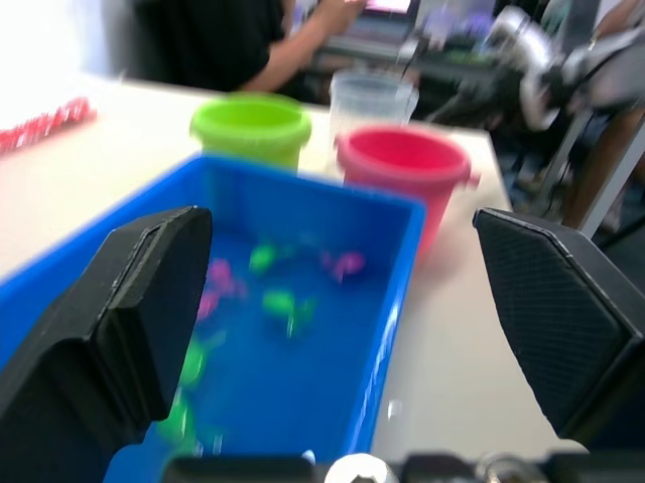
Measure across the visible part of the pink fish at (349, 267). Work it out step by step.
Real size ≈ 3.1 cm
Edge pixels: (326, 267), (363, 267)
Size in the image = 363 - 326 = 37 px
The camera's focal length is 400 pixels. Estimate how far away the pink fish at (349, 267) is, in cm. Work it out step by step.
Distance = focal length × real size / size in the image = 400 × 3.1 / 37 = 33.5 cm
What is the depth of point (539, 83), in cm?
43.4
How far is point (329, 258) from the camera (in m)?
0.338
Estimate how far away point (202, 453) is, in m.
0.203
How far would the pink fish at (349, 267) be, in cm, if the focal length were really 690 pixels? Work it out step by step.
Distance = focal length × real size / size in the image = 690 × 3.1 / 37 = 57.8 cm
